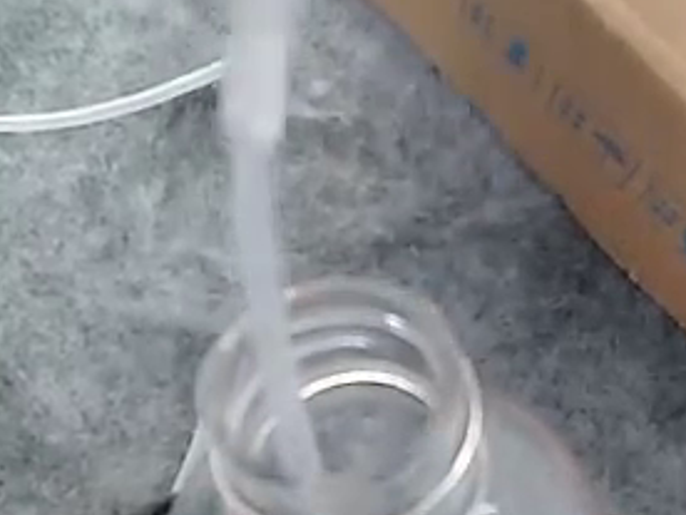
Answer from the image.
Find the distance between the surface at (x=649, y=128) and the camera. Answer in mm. 176 mm
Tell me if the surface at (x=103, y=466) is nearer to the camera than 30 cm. yes
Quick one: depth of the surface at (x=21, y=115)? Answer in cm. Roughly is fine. 22 cm
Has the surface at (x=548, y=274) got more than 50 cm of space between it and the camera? no
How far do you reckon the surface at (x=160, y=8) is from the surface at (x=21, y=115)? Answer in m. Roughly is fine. 0.04 m
